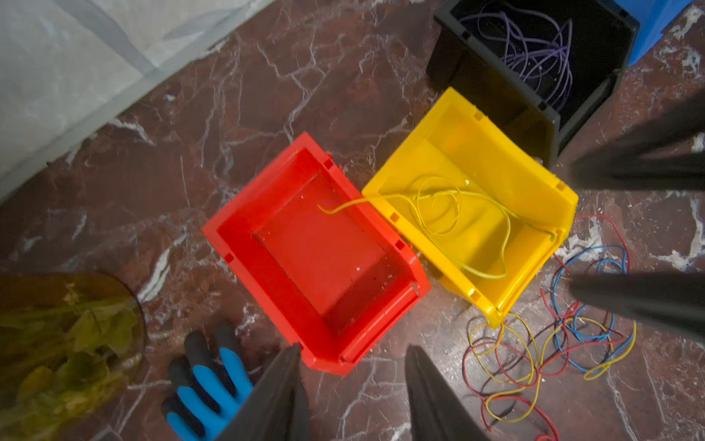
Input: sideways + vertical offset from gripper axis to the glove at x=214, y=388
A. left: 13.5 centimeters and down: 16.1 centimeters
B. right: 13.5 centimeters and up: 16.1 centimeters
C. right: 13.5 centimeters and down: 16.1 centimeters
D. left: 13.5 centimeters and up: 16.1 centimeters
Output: A
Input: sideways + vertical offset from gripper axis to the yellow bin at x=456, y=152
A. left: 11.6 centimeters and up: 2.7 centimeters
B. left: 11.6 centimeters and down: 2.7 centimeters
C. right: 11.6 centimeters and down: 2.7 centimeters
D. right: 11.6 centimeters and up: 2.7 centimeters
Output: D
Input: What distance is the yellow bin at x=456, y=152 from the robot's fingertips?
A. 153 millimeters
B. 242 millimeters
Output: B
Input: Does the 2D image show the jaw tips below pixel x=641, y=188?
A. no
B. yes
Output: B
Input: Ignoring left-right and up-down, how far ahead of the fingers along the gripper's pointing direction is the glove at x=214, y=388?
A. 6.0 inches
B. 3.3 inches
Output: B
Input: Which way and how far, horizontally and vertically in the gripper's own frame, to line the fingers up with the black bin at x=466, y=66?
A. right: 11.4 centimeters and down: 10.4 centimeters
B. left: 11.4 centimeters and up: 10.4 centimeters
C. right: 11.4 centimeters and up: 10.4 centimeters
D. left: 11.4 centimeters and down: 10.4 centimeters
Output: C
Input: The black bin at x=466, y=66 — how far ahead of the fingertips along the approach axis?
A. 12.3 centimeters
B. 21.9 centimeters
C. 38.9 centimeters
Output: B
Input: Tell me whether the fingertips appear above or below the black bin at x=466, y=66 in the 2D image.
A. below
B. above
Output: A
